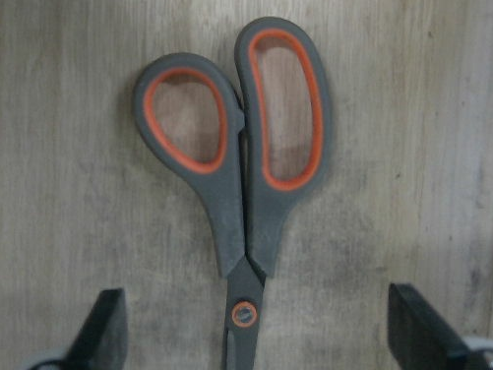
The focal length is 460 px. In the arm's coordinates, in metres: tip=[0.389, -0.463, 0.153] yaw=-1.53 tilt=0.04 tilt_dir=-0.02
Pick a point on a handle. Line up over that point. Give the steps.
Handle: at (272, 195)
Where the gripper would land: (250, 272)
Gap right in the picture ≈ 0.008 m
Gap up in the picture ≈ 0.033 m
Picture right, in the arm's axes = (cos(yaw), sin(yaw)) = (cos(-1.53), sin(-1.53)) = (0.041, -0.999)
Picture up, in the arm's axes = (-sin(yaw), cos(yaw)) = (0.999, 0.041)
Move = gap right × picture right + gap up × picture up = 0.008 × (0.041, -0.999) + 0.033 × (0.999, 0.041) = (0.033, -0.007) m
Target = tip + move = (0.389, -0.463) + (0.033, -0.007) = (0.422, -0.470) m
Length of the move = √(0.033² + (-0.007)²) = 0.034 m
Lined up before the move (within 0.02 m)? 0.034 ≥ 0.02, so no
